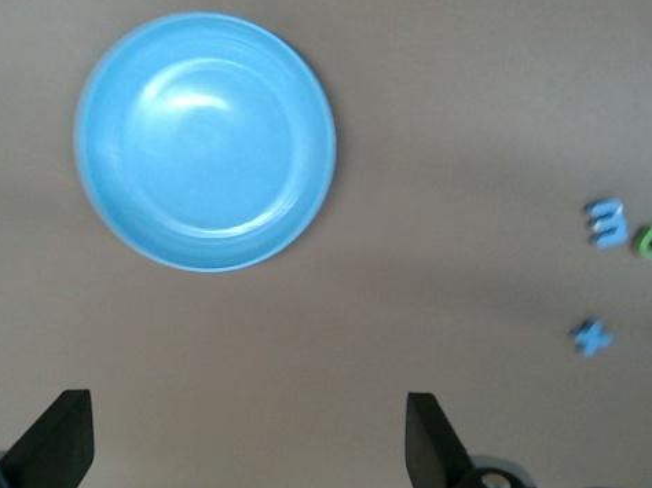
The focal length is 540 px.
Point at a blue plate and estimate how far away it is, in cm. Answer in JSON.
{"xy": [205, 132], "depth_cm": 42.9}
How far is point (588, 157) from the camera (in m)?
0.429
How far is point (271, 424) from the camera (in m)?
0.491
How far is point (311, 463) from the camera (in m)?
0.499
